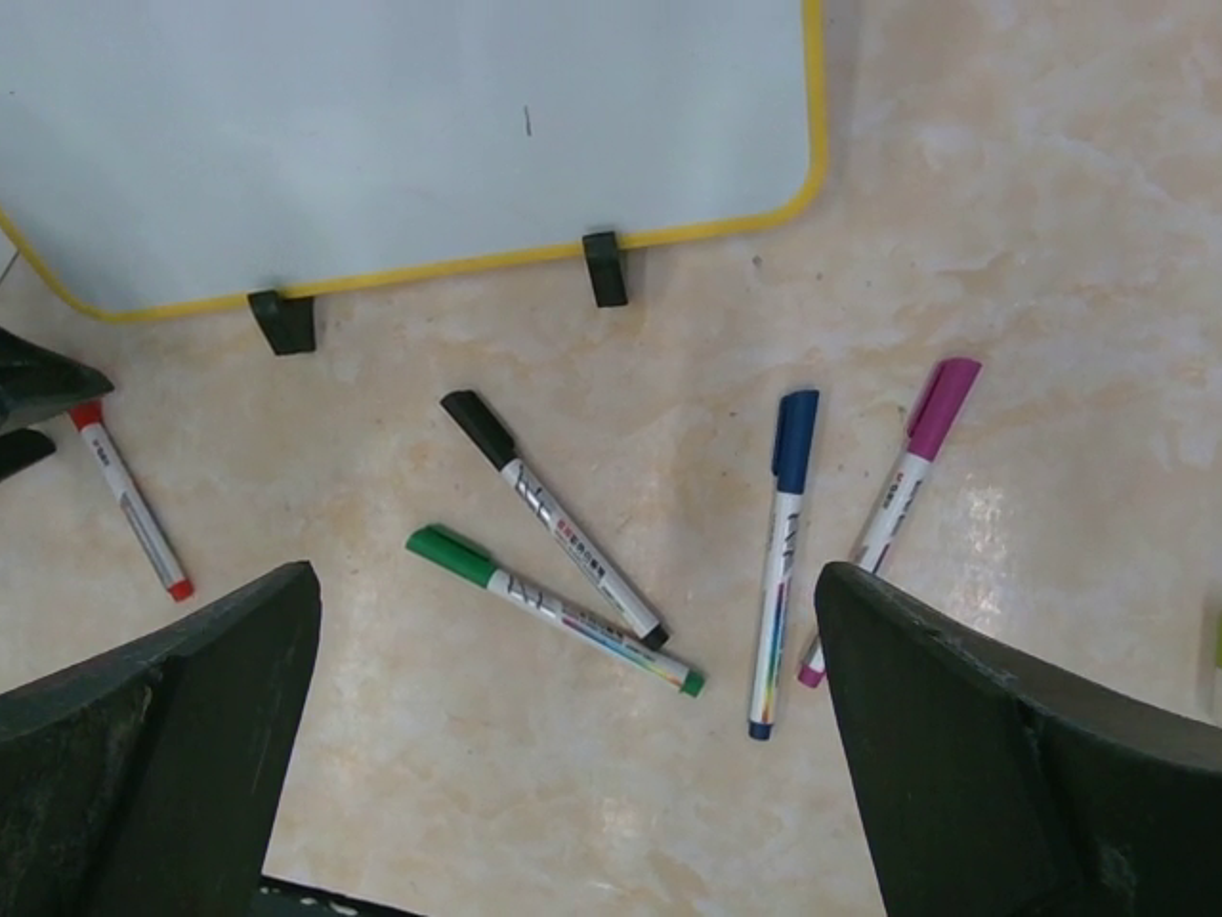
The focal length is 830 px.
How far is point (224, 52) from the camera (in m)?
0.293
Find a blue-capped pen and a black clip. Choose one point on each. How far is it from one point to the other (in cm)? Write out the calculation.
Blue-capped pen: pixel (795, 419), depth ≈ 32.9 cm
Black clip: pixel (604, 256), depth ≈ 32.5 cm
Gap in the image plane ≈ 9.9 cm
Depth gap = 32.9 − 32.5 = 0.4 cm
Total distance = √(gap in the image plane² + depth gap²) = √(9.9² + 0.4²) = 9.9 cm
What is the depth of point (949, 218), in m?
0.325
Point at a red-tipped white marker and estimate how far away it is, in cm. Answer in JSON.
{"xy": [86, 415], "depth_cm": 41.3}
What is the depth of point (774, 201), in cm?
31.0
